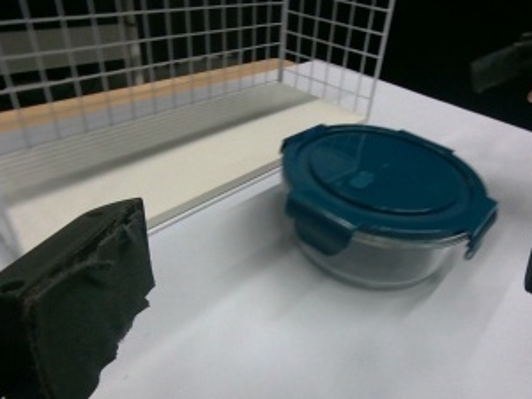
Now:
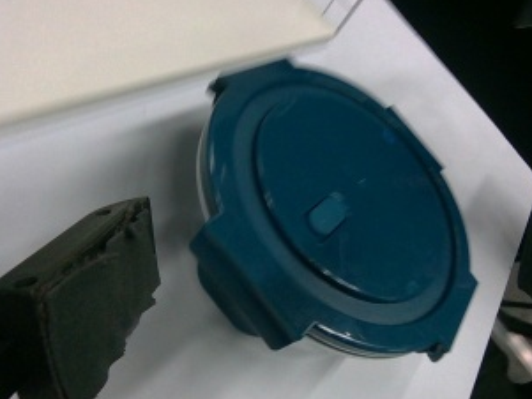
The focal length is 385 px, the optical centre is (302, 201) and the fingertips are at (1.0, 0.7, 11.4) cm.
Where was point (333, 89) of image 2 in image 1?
[355, 130]
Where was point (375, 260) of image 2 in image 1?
[402, 197]
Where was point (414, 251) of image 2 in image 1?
[434, 190]
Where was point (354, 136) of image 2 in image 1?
[375, 147]
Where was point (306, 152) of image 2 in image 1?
[342, 159]
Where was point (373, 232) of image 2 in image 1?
[398, 185]
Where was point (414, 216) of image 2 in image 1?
[431, 175]
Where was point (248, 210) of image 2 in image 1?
[310, 186]
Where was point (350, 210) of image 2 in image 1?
[377, 177]
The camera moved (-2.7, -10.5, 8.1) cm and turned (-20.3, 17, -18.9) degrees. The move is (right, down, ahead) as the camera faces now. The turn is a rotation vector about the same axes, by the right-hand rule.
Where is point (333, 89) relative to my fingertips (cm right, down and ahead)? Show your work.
In image 1: (355, 130)
Lens distortion: small
Corrected for the turn = (355, 130) rotated by (20.3, -17, 18.9) degrees = (288, -20)
Disparity in y = -20 - 89 = -109 px
Pixels from centre = -20 - 201 = -221 px
Depth = (focal length * move down - pixels from centre * move ahead) / disparity = (385 * (-10.5) - (-221) * 8.1) / (-109) = (-4042.5 - (-1790.1)) / (-109) = -2252.4 / (-109) = 20.7 cm
Right of the camera = (x - centre x) * depth / focal length = (333 - 302) * 20.7 / 385 = 1.7 cm
Down from the camera = (y - centre y) * depth / focal length = (89 - 201) * 20.7 / 385 = -6.0 cm
Offset = (right, down, depth) - fingertips = (1.7, -6.0, 20.7) - (1.0, 0.7, 11.4) = (0.7, -6.7, 9.3) cm
If I closed now, would that point be between the fingertips? no
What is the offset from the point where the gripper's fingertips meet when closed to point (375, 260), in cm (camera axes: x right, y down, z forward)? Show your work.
In image 1: (402, 197)
Lens distortion: small
Corrected for the turn = (402, 197) rotated by (20.3, -17, 18.9) degrees = (308, 74)
Disparity in y = 74 - 260 = -186 px
Pixels from centre = 74 - 201 = -127 px
Depth = (focal length * move down - pixels from centre * move ahead) / disparity = (385 * (-10.5) - (-127) * 8.1) / (-186) = (-4042.5 - (-1028.7)) / (-186) = -3013.8 / (-186) = 16.2 cm
Right of the camera = (x - centre x) * depth / focal length = (375 - 302) * 16.2 / 385 = 3.1 cm
Down from the camera = (y - centre y) * depth / focal length = (260 - 201) * 16.2 / 385 = 2.5 cm
Offset = (right, down, depth) - fingertips = (3.1, 2.5, 16.2) - (1.0, 0.7, 11.4) = (2.1, 1.8, 4.8) cm
If I closed now, would that point be between the fingertips? no
